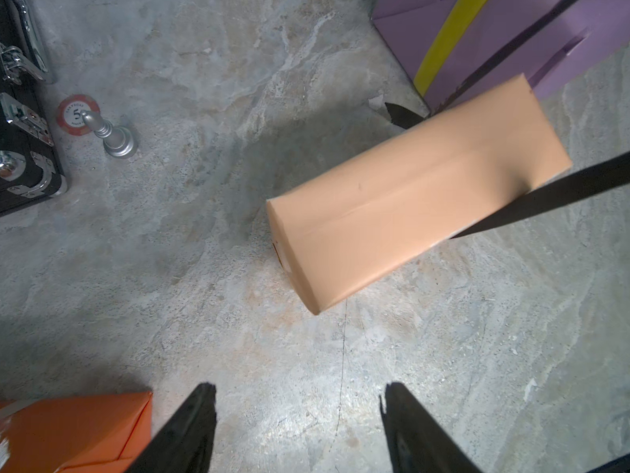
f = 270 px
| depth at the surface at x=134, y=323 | 232 mm. |
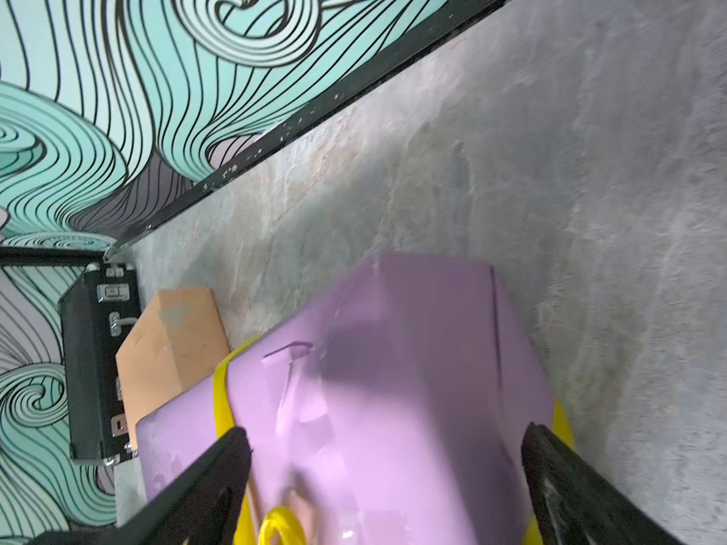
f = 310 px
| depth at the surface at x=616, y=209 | 159 mm. |
